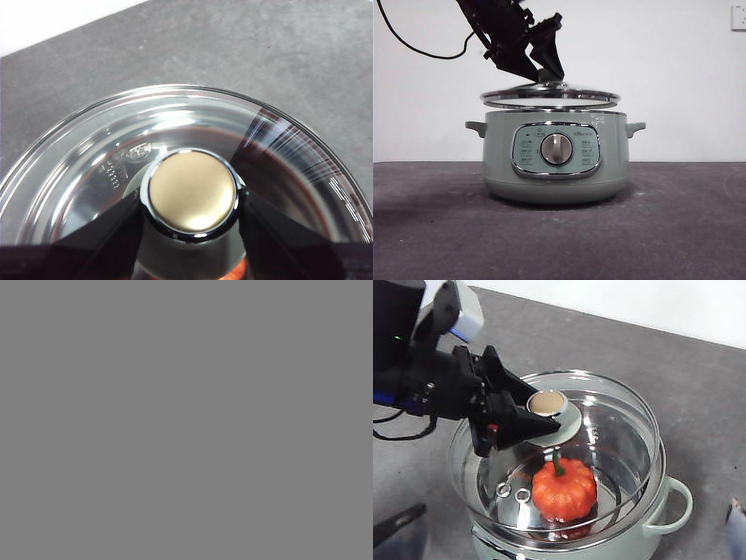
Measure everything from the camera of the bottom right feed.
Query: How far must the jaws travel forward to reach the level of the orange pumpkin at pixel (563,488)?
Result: 33.4 centimeters
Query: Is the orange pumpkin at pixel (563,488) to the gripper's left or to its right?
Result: Left
